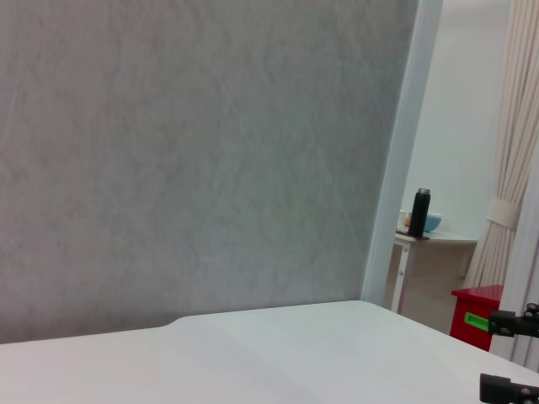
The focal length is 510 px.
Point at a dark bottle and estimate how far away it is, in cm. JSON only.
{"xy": [422, 201], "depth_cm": 210.6}
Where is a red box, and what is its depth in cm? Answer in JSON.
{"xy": [476, 302], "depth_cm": 181.6}
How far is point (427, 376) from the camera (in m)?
0.63
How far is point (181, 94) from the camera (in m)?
0.64
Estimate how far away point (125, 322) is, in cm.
63.9
